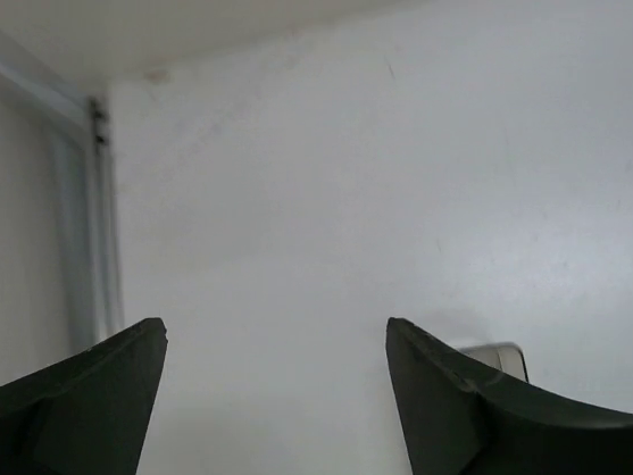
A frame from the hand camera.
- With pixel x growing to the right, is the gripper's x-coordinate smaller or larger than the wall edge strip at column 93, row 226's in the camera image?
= larger
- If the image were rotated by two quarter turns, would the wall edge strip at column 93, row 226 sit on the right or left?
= right
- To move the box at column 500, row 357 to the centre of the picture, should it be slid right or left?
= left
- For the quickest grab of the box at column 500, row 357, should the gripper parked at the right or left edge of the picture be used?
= right
